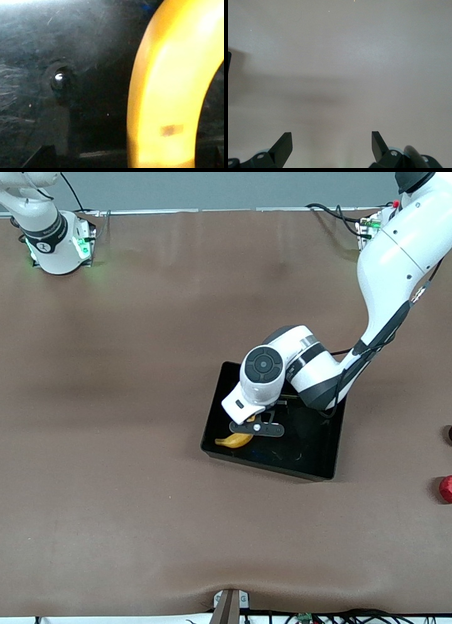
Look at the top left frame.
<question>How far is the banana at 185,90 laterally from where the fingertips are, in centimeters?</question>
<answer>Just about 2.5 centimeters right.</answer>
